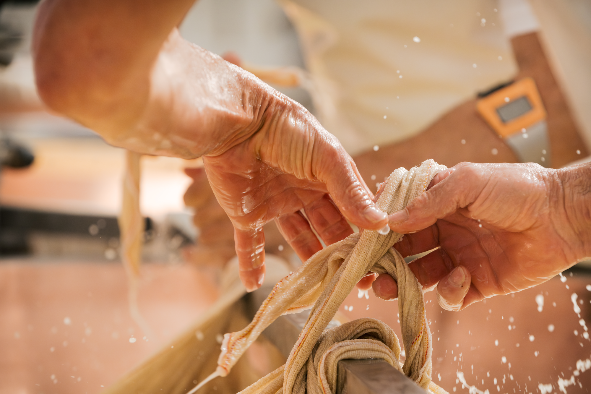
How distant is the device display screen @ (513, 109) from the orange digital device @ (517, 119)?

14 mm

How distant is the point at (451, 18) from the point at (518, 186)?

489 mm

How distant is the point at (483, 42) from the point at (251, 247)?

528 mm

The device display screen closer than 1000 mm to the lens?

yes

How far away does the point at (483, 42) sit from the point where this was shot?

782 mm

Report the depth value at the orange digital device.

723 mm

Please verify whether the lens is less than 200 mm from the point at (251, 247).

no

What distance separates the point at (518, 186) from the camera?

358 mm

